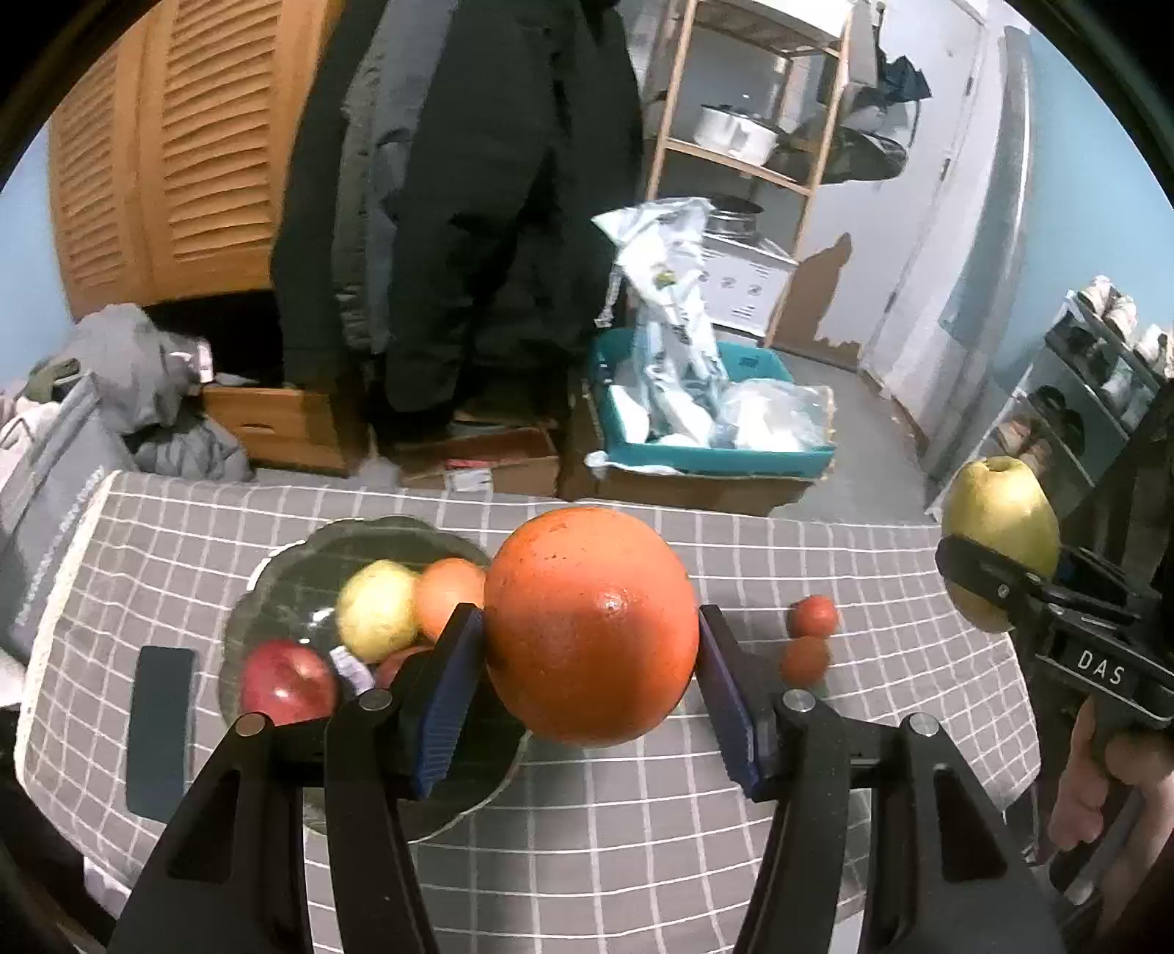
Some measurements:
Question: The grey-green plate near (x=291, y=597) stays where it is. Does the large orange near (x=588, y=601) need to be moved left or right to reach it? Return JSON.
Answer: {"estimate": "left"}

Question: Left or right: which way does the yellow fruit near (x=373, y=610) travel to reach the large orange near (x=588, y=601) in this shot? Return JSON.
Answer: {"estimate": "right"}

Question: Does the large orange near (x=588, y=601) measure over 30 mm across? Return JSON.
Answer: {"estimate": true}

